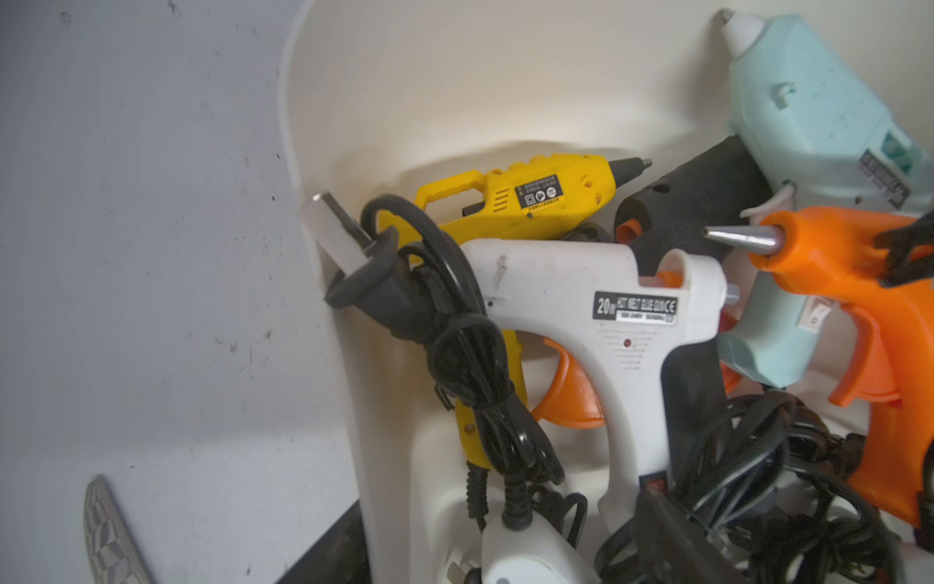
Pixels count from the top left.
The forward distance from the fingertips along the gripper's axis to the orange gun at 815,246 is 1 in.
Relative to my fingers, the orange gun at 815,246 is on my right.
